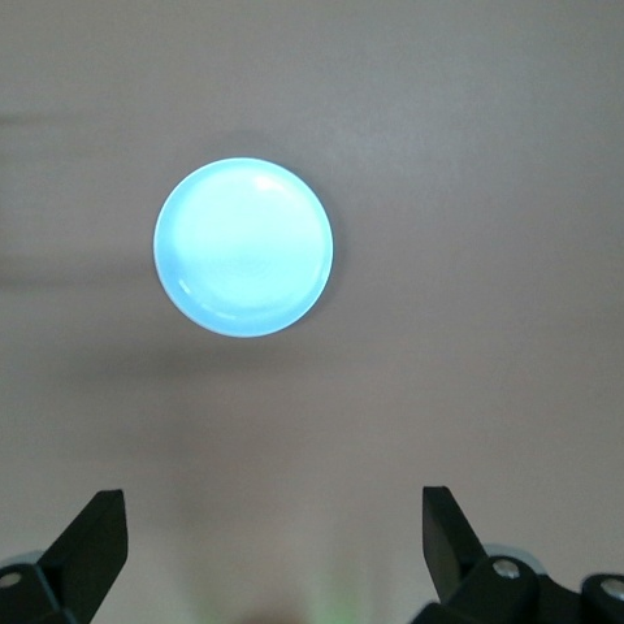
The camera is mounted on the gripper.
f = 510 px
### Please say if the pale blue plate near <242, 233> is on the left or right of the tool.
left

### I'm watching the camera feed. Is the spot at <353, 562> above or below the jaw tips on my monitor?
below

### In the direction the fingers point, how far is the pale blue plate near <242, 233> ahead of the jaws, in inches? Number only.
15.1

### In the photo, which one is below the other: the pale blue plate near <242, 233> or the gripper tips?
the gripper tips

